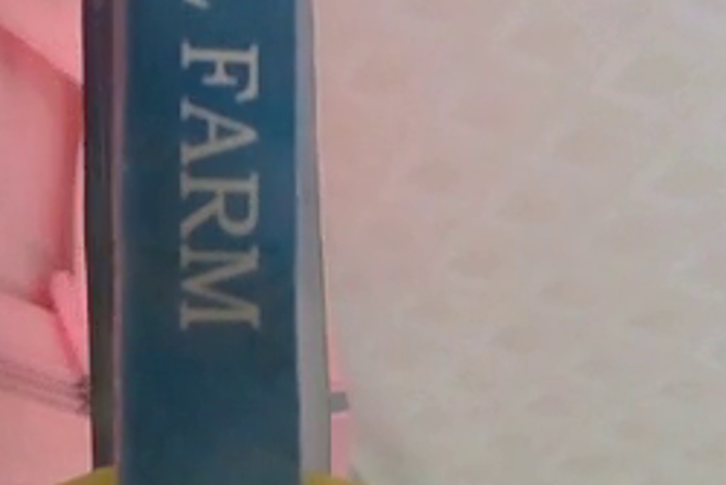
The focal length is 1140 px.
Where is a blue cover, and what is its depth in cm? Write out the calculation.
Position in the image: (219, 355)
Endpoints: (111, 188), (315, 188)
Size in pixels = 315 − 111 = 204 px
Physical size ≈ 1.1 cm
Depth = focal length × physical size ÷ size in pixels = 1140 × 1.1 ÷ 204 = 6.1 cm
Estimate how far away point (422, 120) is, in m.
0.50
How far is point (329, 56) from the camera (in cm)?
48.9
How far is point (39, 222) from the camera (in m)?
0.33
